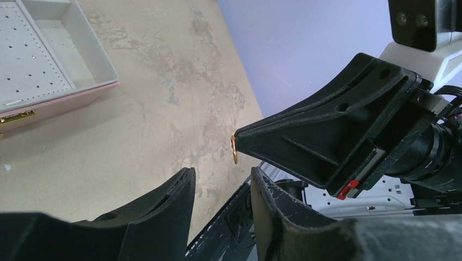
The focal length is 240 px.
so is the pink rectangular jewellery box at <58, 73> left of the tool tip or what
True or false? True.
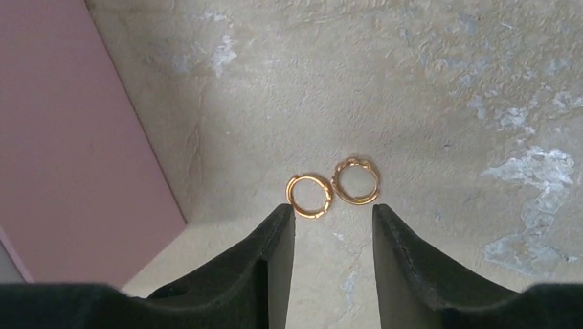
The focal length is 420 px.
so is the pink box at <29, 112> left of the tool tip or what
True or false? True.
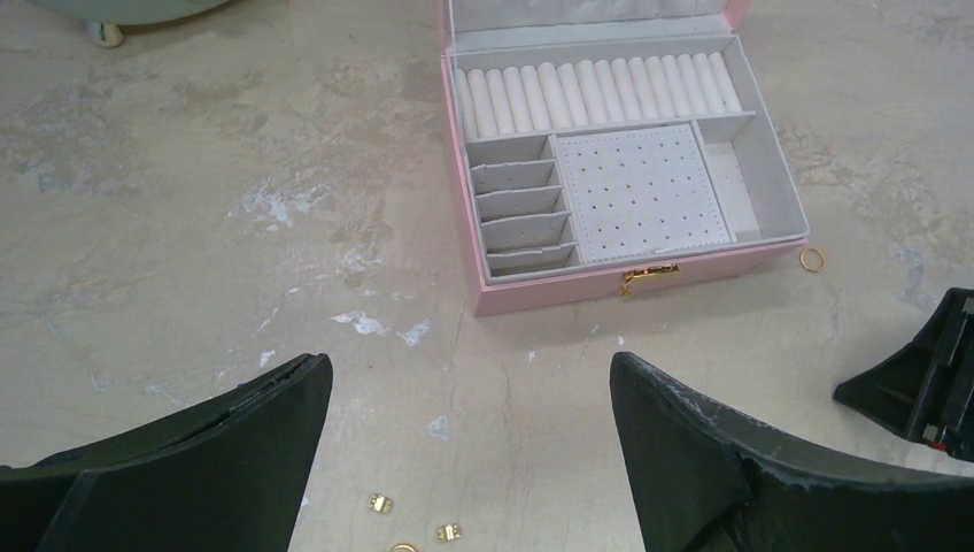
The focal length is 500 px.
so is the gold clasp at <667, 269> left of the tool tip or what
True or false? False.
